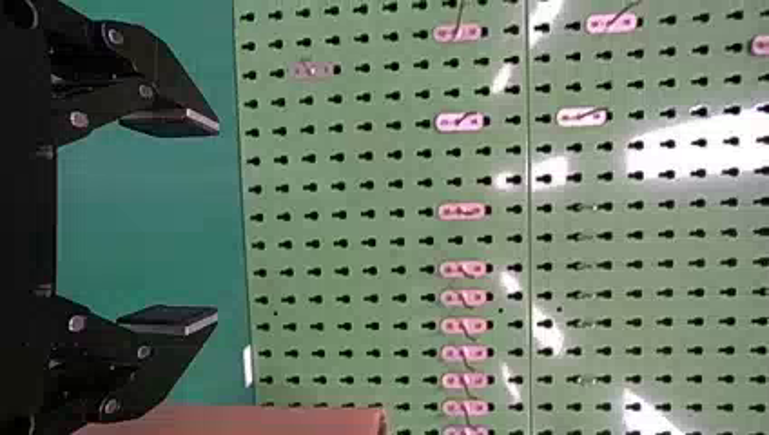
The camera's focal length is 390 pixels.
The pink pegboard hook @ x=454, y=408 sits 68.6 cm from the camera.
